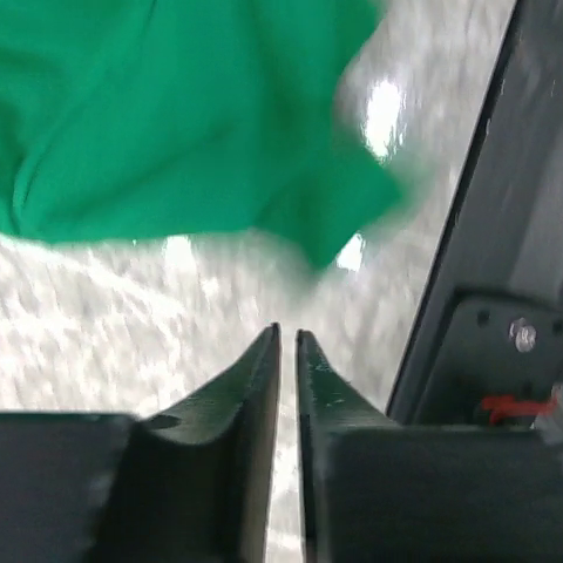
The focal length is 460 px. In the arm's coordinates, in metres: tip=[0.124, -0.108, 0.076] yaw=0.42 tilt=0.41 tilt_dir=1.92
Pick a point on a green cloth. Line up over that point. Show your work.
Green cloth: pixel (95, 120)
Going straight down, the gripper lands at: (290, 252)
Gap right in the picture ~ -0.077 m
Gap up in the picture ~ 0.058 m
Picture right, in the arm's axes = (cos(yaw), sin(yaw)) = (cos(0.42), sin(0.42)) = (0.913, 0.408)
Picture up, in the arm's axes = (-sin(yaw), cos(yaw)) = (-0.408, 0.913)
Move = gap right * picture right + gap up * picture up = -0.077 * (0.913, 0.408) + 0.058 * (-0.408, 0.913) = (-0.094, 0.022) m
Goal = tip + move = (0.124, -0.108) + (-0.094, 0.022) = (0.030, -0.086) m
Distance to move = sqrt((-0.094)**2 + 0.022**2) = 0.097 m
Already lined up (within 0.02 m)? 0.097 >= 0.02, so no
